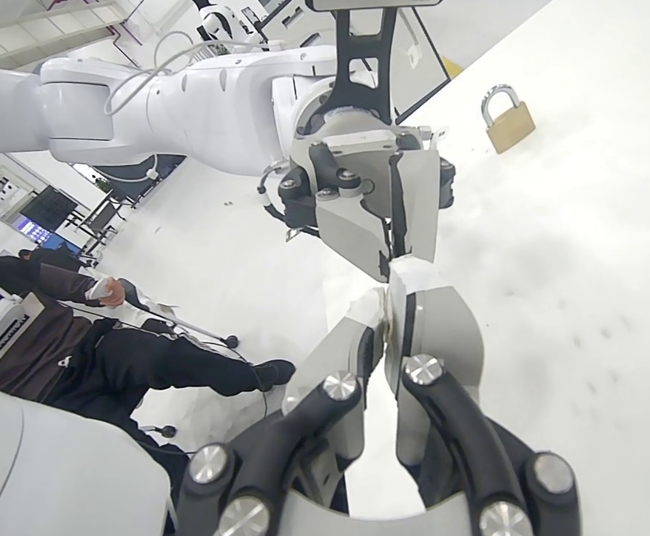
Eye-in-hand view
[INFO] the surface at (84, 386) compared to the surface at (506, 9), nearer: The surface at (84, 386).
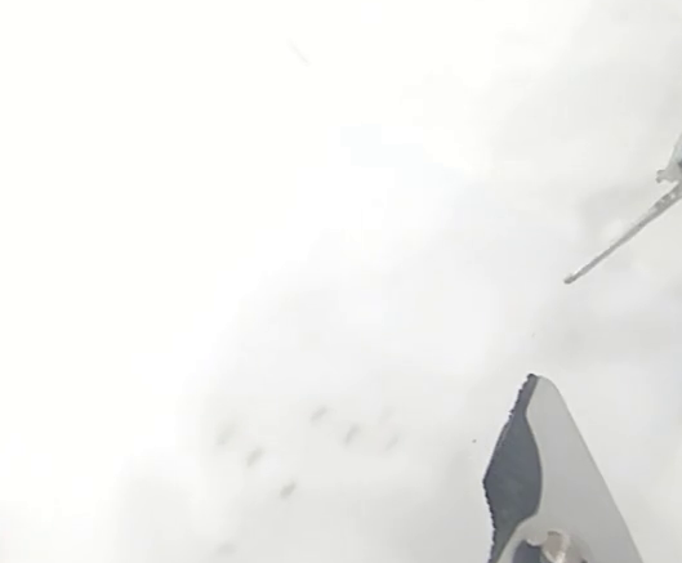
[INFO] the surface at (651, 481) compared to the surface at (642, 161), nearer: The surface at (651, 481).
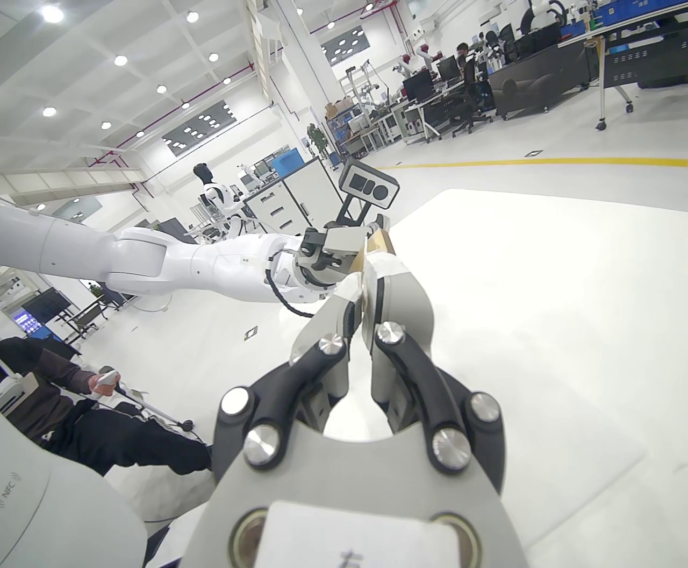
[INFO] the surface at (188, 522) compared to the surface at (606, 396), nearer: The surface at (606, 396).
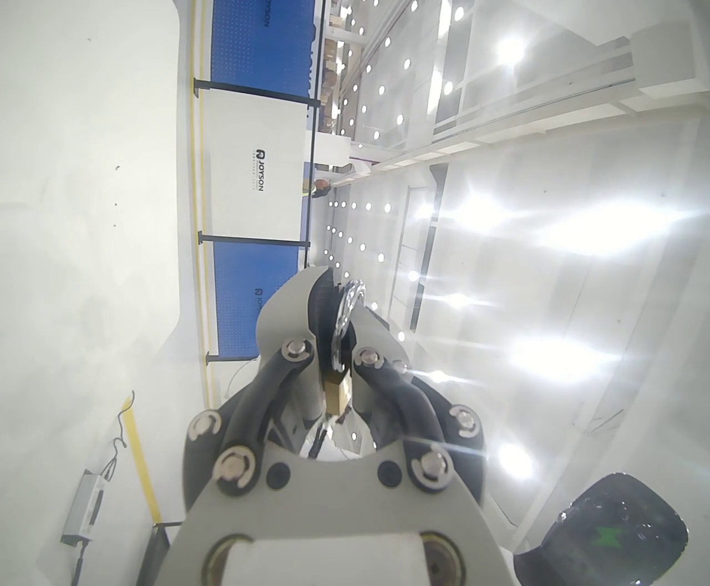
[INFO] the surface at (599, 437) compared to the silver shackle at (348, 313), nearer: The silver shackle at (348, 313).
